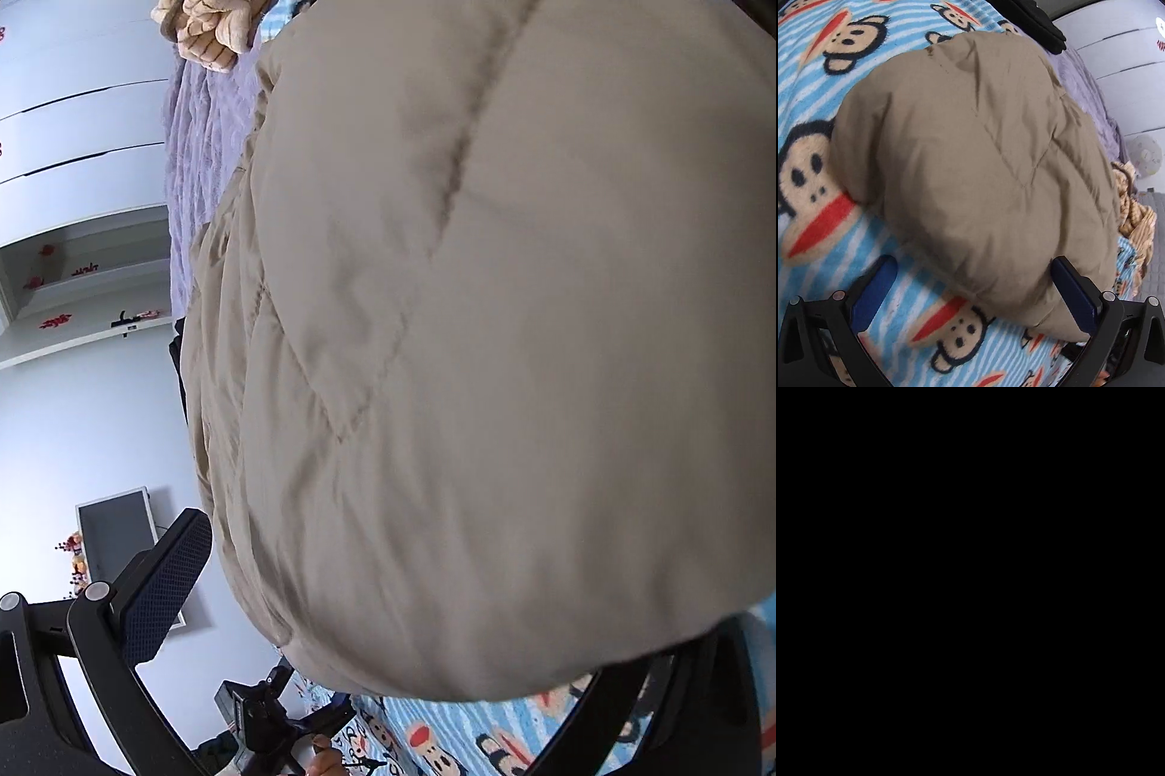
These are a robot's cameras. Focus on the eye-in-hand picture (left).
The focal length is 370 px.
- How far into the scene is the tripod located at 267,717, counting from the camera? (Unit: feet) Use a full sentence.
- Along the camera's viewing axis, the tripod located at 267,717 is 0.8 ft out.
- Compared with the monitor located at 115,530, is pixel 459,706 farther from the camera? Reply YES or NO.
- NO
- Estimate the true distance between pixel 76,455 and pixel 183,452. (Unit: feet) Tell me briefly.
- Straight-line distance, pixel 76,455 to pixel 183,452: 2.2 ft.
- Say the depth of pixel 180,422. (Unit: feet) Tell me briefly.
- The camera sees pixel 180,422 at a depth of 6.1 ft.
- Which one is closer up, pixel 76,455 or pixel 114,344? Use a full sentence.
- Between pixel 76,455 and pixel 114,344, the one closer to the camera is pixel 76,455.
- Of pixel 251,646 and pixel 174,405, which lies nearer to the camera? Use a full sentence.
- In the depth comparison of pixel 251,646 and pixel 174,405, the closer one is pixel 251,646.
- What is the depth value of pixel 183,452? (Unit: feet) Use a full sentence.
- The estimated depth of pixel 183,452 from the camera is 5.8 ft.
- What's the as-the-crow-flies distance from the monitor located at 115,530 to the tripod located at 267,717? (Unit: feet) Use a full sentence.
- The segment joining the monitor located at 115,530 and the tripod located at 267,717 has a length of 5.5 ft.
